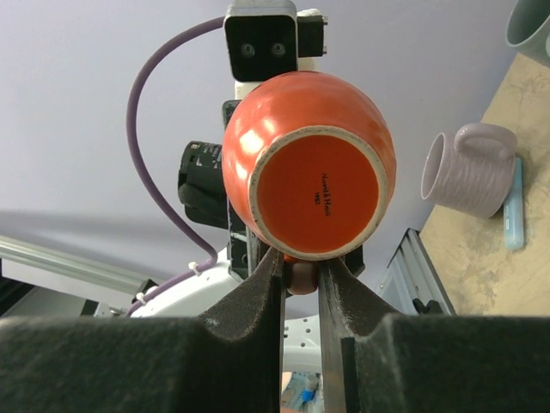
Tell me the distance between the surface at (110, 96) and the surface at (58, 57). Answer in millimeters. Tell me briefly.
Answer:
Roughly 94 millimeters in a straight line.
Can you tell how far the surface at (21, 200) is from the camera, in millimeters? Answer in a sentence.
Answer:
I'd say 764 millimeters.
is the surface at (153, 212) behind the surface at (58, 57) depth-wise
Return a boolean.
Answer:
True
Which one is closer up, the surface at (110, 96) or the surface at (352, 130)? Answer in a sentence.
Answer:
The surface at (352, 130) is closer.
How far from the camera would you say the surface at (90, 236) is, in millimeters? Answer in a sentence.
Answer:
It's 785 millimeters away.
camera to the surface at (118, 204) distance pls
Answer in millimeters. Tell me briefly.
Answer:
741 millimeters or so.
